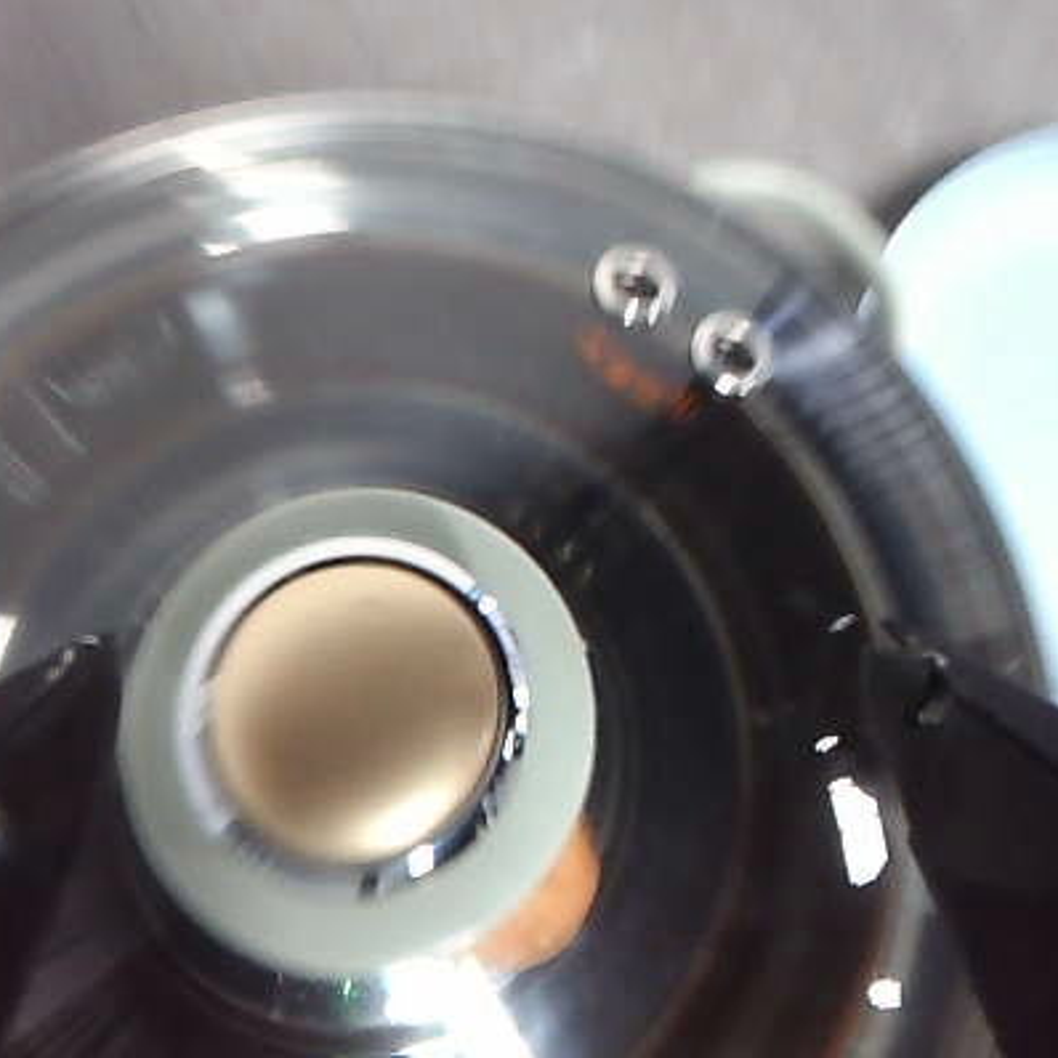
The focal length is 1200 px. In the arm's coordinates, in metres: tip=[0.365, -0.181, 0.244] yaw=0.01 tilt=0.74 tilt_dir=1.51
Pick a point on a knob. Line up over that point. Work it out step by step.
Knob: at (357, 713)
Spot straight below the gripper: (481, 708)
Error right in the picture ≈ -0.016 m
Error up in the picture ≈ -0.001 m
Picture right, in the arm's axes = (cos(yaw), sin(yaw)) = (cos(0.01), sin(0.01)) = (1.000, 0.010)
Picture up, in the arm's axes = (-sin(yaw), cos(yaw)) = (-0.010, 1.000)
Move = error right · picture right + error up · picture up = -0.016 · (1.000, 0.010) + (-0.001) · (-0.010, 1.000) = (-0.016, -0.001) m
Goal = tip + move = (0.365, -0.181) + (-0.016, -0.001) = (0.349, -0.182) m
Distance to move = √((-0.016)² + (-0.001)²) = 0.016 m
Already lined up (within 0.02 m)? 0.016 < 0.02, so yes
